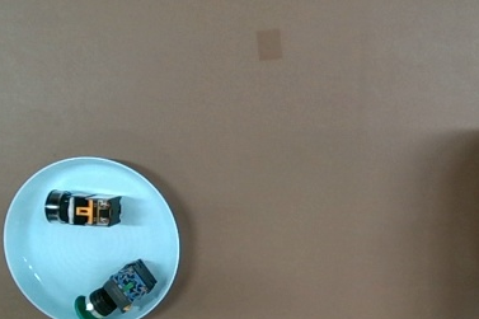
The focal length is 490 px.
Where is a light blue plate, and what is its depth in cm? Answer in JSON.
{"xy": [57, 262], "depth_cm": 53.5}
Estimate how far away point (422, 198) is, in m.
0.520
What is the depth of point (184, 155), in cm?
51.9
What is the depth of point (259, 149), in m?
0.516
